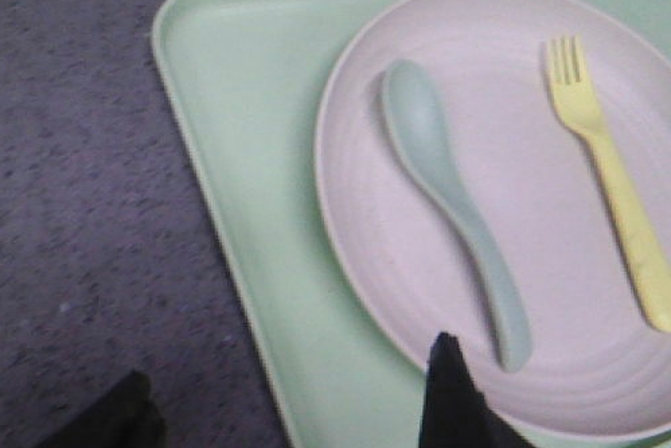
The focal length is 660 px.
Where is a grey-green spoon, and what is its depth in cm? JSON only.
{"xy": [412, 108], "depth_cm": 30.9}
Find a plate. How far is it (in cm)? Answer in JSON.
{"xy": [604, 377], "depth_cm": 30.6}
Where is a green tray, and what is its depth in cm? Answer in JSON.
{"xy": [245, 51], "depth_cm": 31.0}
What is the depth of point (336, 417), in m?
0.269
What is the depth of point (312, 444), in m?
0.262
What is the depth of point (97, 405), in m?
0.101
